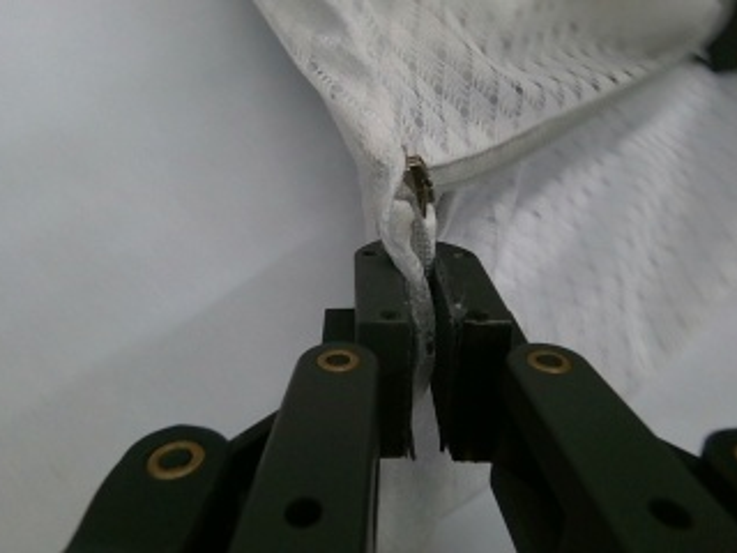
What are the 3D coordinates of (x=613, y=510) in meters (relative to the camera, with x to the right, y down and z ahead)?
(0.024, 0.023, 0.050)

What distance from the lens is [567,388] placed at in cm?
6.6

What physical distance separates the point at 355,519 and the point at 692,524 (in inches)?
1.28

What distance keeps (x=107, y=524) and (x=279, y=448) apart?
18 millimetres

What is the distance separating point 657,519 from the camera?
0.051m

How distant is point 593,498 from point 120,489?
49mm

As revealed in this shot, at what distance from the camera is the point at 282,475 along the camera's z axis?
2.09 inches

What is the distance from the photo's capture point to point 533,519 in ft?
0.229

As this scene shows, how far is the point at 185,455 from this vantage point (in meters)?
0.059

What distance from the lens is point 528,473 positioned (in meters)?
0.070

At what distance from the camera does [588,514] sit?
5.2 cm

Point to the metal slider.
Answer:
(420, 178)

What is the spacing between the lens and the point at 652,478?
5.3cm

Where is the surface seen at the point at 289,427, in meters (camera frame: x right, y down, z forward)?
(-0.010, 0.018, 0.060)
